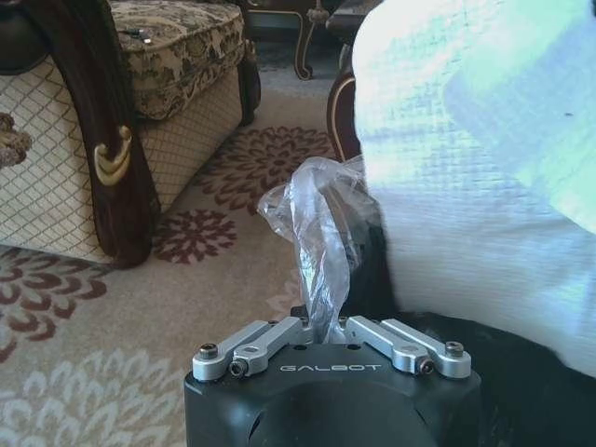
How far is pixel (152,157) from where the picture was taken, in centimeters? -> 85.5 cm.
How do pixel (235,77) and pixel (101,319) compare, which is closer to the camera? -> Pixel (101,319).
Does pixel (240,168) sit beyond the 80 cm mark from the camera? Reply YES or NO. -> YES.
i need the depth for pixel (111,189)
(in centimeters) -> 71.4 cm.
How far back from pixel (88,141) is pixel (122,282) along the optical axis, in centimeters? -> 16.3 cm.
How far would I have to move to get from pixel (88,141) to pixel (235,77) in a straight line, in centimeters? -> 72.5 cm.
